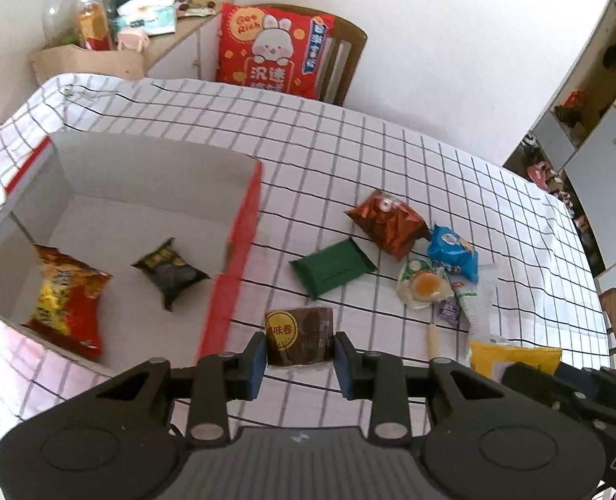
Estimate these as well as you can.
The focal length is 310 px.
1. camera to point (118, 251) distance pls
Roughly 0.316 m.
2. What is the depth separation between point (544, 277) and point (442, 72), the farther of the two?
I'd say 0.540 m.
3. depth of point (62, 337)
Somewhere near 0.223 m.
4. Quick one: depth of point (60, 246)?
0.303 m from the camera.
